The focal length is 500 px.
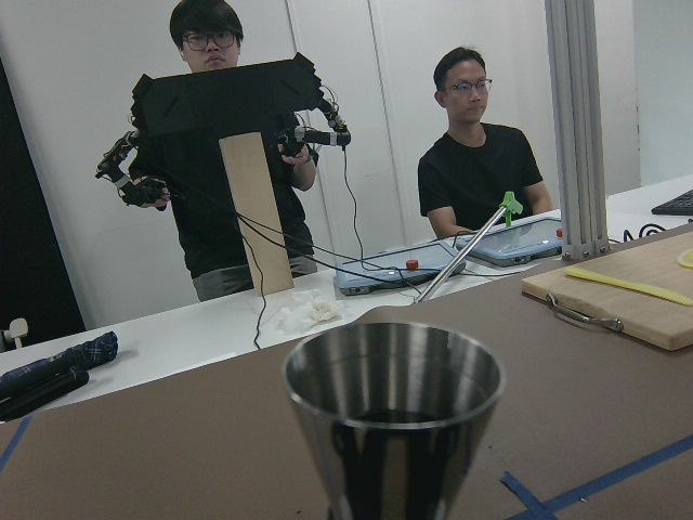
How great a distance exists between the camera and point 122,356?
102.5cm

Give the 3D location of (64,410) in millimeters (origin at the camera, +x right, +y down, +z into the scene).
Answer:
(-336, 175, 597)

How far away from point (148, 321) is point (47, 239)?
1.172m

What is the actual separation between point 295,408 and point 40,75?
2487 mm

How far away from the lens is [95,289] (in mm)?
2310

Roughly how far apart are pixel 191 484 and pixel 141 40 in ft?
7.404

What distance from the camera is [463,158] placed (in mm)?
1844

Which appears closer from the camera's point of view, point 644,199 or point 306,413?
point 306,413

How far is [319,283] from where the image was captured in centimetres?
127.3

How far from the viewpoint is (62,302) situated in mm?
2150

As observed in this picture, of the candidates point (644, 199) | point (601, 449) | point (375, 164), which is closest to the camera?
point (601, 449)

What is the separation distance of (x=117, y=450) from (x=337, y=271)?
808 millimetres

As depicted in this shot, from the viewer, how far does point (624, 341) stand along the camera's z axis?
0.513m

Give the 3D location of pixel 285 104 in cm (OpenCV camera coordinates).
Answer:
(-14.7, -37.7, 120.0)

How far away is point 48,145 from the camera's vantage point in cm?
214.4

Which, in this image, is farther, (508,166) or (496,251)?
(508,166)

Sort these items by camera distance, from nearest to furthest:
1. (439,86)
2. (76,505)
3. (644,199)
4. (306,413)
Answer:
(306,413) < (76,505) < (644,199) < (439,86)

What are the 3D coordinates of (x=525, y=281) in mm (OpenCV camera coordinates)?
(241, 25, 681)

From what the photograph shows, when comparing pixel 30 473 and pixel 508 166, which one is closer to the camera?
pixel 30 473

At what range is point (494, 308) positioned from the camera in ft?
2.154

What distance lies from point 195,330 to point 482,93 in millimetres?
1270

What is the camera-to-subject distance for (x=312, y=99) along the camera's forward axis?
4.000ft

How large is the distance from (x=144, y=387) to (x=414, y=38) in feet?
8.111
